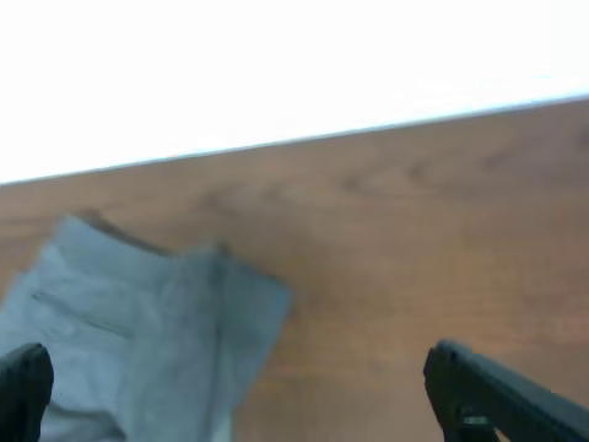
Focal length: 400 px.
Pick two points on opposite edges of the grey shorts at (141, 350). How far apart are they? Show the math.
True size ≈ 26.9 cm
Endpoints: (10, 289), (242, 397)
Apparent size = √((242 − 10)² + (397 − 289)²) = 256 px
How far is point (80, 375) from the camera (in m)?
0.353
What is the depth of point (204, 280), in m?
0.403
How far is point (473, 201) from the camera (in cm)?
52.5
